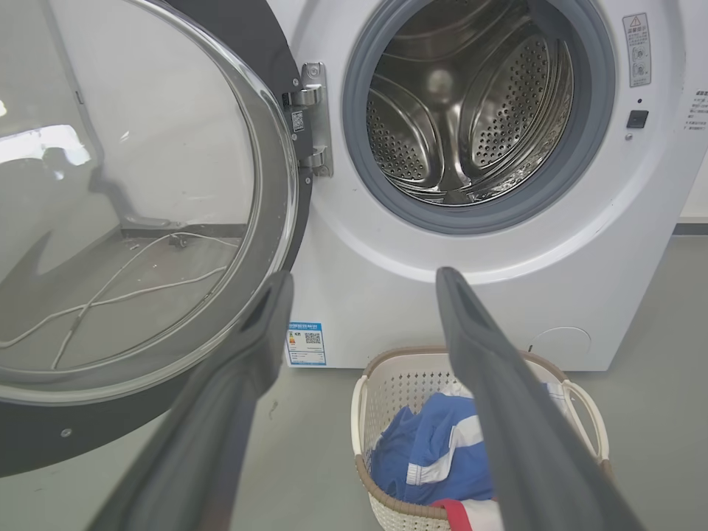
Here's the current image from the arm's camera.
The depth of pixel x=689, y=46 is 35.5 cm.
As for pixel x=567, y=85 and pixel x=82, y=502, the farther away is pixel x=82, y=502.
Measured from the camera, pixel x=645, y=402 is 61.4 cm away.
